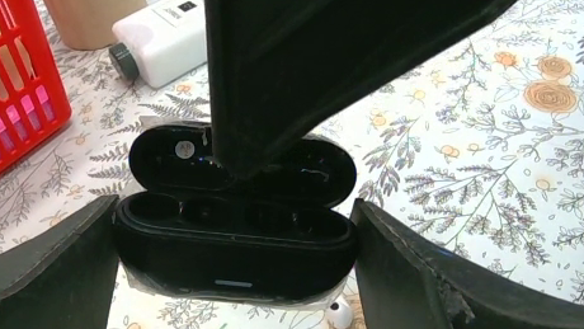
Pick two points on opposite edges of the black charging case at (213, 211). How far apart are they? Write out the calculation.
Real size ≈ 6.3 cm
Edge pixels: (118, 204), (352, 223)
Apparent size = √((352 − 118)² + (223 − 204)²) = 235 px
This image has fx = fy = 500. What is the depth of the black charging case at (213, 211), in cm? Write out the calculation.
Depth = focal length × real size / apparent size = 500 × 6.3 / 235 = 13.4 cm
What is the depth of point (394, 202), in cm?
36.3
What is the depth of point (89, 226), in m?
0.118
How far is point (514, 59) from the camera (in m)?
0.447
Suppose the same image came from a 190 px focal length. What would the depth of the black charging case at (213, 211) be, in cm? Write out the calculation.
Depth = focal length × real size / apparent size = 190 × 6.3 / 235 = 5.1 cm
